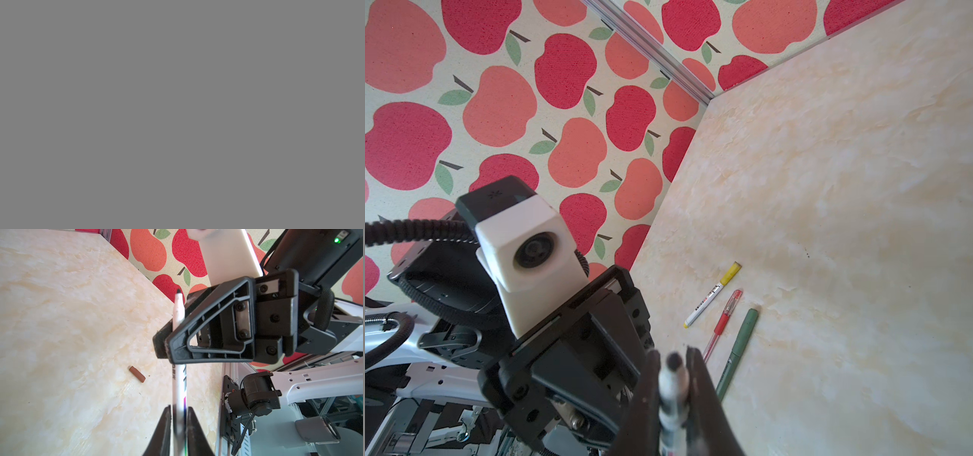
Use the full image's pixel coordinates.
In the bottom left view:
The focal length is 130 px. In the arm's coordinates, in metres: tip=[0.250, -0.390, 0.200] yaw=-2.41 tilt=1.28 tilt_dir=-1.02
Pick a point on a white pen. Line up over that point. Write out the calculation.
White pen: pixel (179, 386)
Where the gripper would land: (118, 445)
Error right in the image ≈ -0.010 m (measured parallel to the ground, though from here the point appears right of the landing spot)
Error up in the image ≈ 0.010 m
Image right, in the arm's axes = (cos(yaw), sin(yaw)) = (cos(-2.41), sin(-2.41)) = (-0.744, -0.668)
Image up, in the arm's axes = (-sin(yaw), cos(yaw)) = (0.668, -0.744)
Move = error right × image right + error up × image up = -0.010 × (-0.744, -0.668) + 0.010 × (0.668, -0.744) = (0.014, -0.001) m
Goal = tip + move = (0.250, -0.390) + (0.014, -0.001) = (0.264, -0.391) m
Distance to move = √(0.014² + (-0.001)²) = 0.014 m
Lined up to begin with (within 0.02 m)? 0.014 < 0.02, so yes
